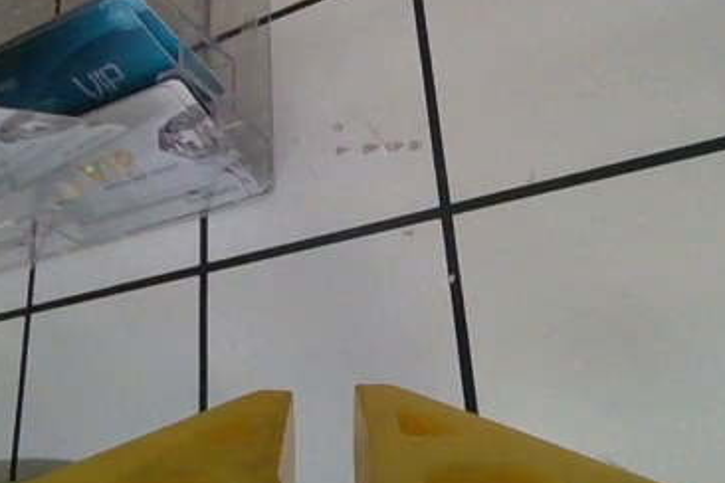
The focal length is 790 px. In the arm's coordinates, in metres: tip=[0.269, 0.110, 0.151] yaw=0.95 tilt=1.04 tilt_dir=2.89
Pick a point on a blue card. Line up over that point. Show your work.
Blue card: pixel (100, 54)
Going straight down, the gripper lands at: (617, 480)
Error right in the image: about -0.134 m
Error up in the image: about 0.143 m
Image right, in the arm's axes = (cos(yaw), sin(yaw)) = (cos(0.95), sin(0.95)) = (0.582, 0.813)
Image up, in the arm's axes = (-sin(yaw), cos(yaw)) = (-0.813, 0.582)
Move = error right * image right + error up * image up = -0.134 * (0.582, 0.813) + 0.143 * (-0.813, 0.582) = (-0.194, -0.026) m
Goal = tip + move = (0.269, 0.110) + (-0.194, -0.026) = (0.075, 0.084) m
Length of the move = sqrt((-0.194)^2 + (-0.026)^2) = 0.196 m
Already lined up (within 0.02 m)? 0.196 >= 0.02, so no
